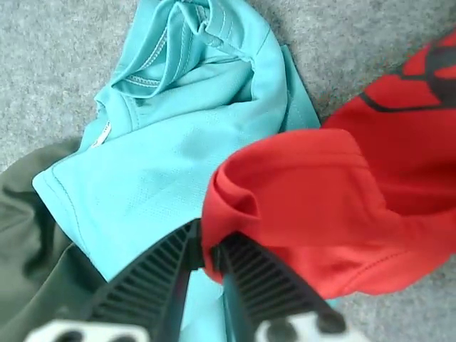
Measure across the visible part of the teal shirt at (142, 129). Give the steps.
Real size ~ 17.6 cm
Edges: (45, 203), (271, 32)
Size in pixels = sqrt((271 - 45)**2 + (203 - 32)**2) = 283 px
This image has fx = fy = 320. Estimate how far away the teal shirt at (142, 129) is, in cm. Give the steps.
Distance = focal length * real size / size in pixels = 320 * 17.6 / 283 = 19.9 cm
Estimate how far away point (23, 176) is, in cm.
23.0
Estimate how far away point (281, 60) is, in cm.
18.5
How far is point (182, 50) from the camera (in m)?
0.193
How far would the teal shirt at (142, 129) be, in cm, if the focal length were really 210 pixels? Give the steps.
Distance = focal length * real size / size in pixels = 210 * 17.6 / 283 = 13.1 cm
